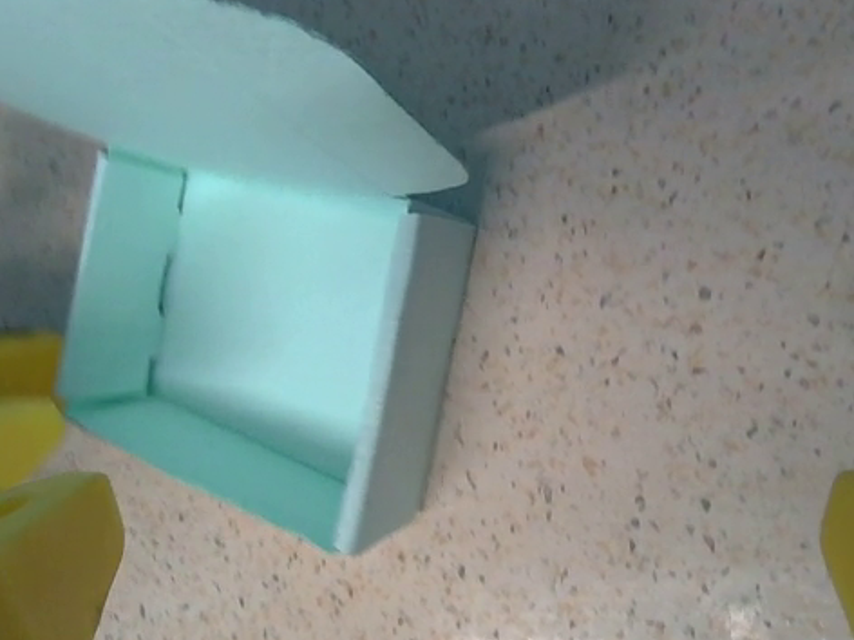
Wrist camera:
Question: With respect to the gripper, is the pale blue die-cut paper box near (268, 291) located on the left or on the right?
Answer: left

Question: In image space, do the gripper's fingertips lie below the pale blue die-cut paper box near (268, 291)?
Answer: yes

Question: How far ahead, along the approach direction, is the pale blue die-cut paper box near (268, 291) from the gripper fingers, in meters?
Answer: about 0.174 meters

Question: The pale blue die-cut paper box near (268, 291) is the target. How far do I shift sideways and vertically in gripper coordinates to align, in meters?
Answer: 0.077 meters left, then 0.068 meters down

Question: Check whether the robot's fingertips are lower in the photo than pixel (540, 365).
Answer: yes

